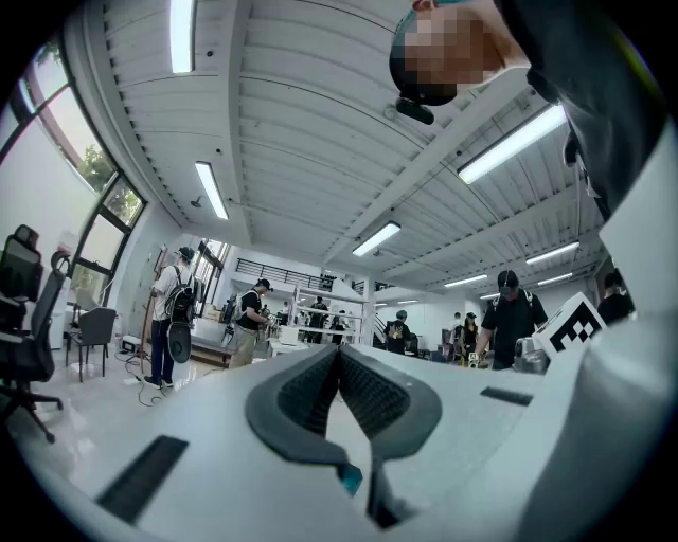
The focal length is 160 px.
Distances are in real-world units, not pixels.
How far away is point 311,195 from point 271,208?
840mm

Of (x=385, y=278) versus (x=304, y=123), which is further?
(x=385, y=278)

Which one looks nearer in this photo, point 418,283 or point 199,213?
point 199,213

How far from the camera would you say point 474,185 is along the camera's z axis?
1.553m

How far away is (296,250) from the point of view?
4.175 meters

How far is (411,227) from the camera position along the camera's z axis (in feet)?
8.634

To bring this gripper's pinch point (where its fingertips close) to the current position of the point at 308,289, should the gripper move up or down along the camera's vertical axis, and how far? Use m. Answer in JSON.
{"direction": "down", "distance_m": 0.440}

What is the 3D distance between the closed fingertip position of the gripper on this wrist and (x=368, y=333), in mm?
4502

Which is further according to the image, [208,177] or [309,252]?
[309,252]

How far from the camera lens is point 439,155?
1200mm

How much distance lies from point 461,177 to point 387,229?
3.742 feet

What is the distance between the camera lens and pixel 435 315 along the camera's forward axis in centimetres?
489.2

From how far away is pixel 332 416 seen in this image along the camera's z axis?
1.554 meters

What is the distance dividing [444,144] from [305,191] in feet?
5.905

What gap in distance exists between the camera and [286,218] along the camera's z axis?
2780 mm

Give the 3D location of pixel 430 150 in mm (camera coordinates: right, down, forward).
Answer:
(954, -1175, 1254)

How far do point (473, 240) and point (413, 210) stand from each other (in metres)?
1.458

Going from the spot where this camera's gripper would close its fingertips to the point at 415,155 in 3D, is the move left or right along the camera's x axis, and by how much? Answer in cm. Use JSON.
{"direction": "right", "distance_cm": 86.5}

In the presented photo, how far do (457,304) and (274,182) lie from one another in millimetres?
6091

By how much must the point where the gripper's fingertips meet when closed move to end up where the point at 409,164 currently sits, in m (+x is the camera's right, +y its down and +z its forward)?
(0.825, -1.217, 1.418)

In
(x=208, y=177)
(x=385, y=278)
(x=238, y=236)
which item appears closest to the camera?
(x=208, y=177)

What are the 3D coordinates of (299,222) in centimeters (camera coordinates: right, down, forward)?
(-66.9, -83.0, 286.0)

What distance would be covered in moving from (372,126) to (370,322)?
424.0 cm

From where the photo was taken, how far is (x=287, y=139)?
1418 millimetres

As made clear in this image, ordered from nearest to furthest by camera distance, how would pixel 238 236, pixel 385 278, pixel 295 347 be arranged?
pixel 295 347 → pixel 238 236 → pixel 385 278

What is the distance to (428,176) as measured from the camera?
5.365 feet

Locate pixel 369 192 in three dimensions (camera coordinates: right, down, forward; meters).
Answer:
(0.464, -1.042, 2.059)
